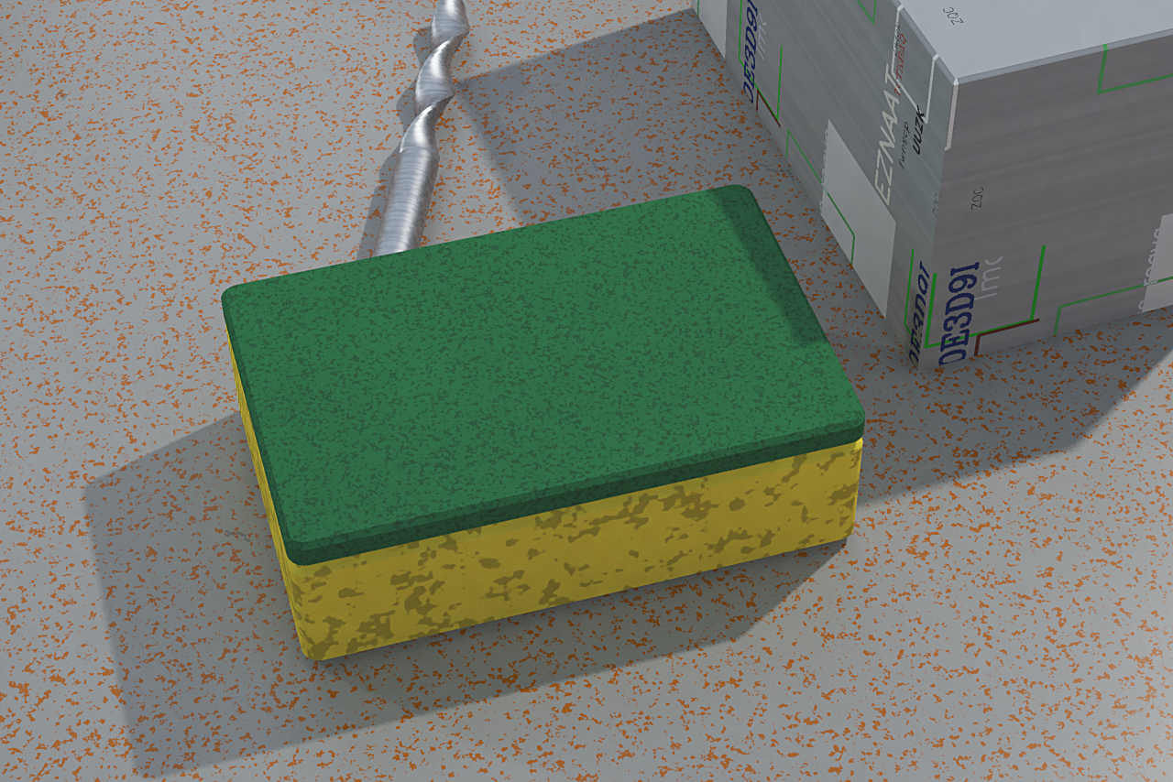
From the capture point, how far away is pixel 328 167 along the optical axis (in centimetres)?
52.3

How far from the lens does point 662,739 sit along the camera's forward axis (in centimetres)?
41.5

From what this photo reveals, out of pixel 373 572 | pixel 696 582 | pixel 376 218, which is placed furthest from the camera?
pixel 376 218

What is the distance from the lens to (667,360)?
433 millimetres

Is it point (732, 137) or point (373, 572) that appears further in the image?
point (732, 137)

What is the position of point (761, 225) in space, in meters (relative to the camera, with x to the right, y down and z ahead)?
(0.034, -0.032, 0.458)

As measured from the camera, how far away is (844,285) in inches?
19.48

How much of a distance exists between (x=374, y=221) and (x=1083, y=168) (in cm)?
15.2

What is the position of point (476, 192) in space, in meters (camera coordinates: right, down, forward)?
(-0.024, -0.043, 0.517)

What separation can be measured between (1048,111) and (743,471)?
0.288 feet

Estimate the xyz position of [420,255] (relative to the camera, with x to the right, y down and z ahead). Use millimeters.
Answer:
(-32, -26, 453)

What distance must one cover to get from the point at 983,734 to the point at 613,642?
0.068 m

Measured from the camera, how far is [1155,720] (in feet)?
1.367

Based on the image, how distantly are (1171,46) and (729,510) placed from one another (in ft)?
0.385

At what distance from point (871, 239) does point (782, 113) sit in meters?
0.048

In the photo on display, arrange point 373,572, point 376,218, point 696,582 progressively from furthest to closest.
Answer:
point 376,218
point 696,582
point 373,572

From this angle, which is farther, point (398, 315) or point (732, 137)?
point (732, 137)

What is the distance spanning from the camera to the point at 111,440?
0.467 metres

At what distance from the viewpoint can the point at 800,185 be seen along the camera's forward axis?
0.517 m

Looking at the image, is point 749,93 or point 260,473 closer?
point 260,473

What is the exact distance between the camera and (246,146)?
20.81 inches

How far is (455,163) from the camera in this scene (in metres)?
0.523

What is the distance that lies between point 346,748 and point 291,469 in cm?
5.0
